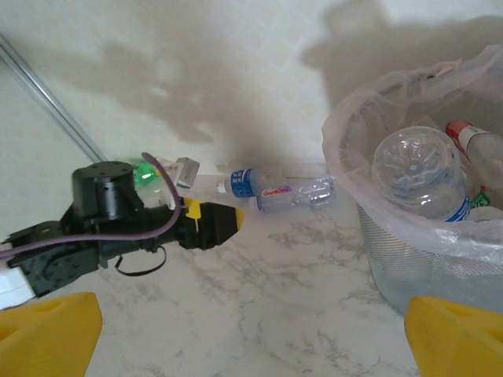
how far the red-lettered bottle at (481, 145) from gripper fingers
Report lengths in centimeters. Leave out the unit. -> 38.0
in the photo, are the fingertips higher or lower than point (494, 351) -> higher
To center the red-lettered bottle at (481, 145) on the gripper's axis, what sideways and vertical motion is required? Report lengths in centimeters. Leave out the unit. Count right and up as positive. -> (26.1, -2.7)
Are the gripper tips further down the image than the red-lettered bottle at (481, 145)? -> yes
